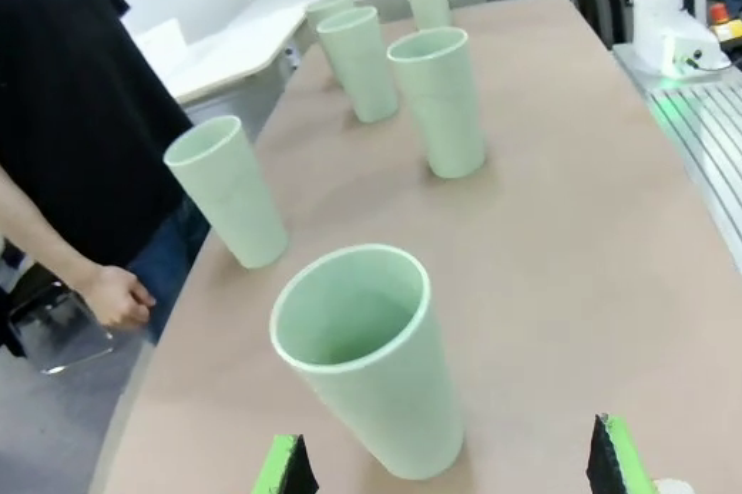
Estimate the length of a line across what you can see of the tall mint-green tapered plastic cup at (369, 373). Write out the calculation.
Real span ≈ 7.5 cm
Endpoints: (330, 409), (434, 315)
Span in the image = √((434 − 330)² + (409 − 315)²) = 140 px
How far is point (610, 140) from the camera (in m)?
0.582
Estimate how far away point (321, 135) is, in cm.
76.8
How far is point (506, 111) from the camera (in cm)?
67.9
